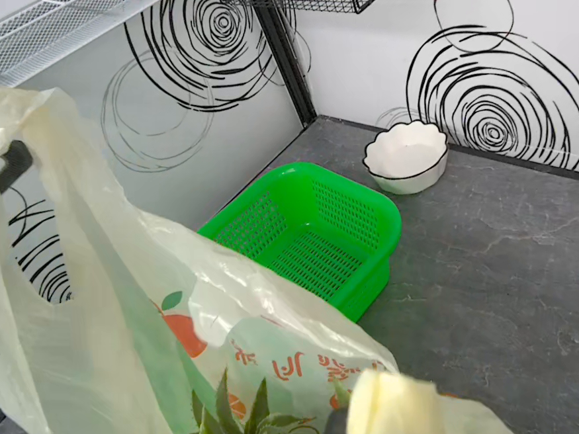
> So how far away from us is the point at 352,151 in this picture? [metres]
0.821
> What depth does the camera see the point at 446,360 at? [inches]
19.4
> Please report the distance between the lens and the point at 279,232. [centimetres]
71.7
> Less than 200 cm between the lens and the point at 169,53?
yep
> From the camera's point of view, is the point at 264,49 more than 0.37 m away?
yep
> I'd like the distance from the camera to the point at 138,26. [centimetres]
73.9
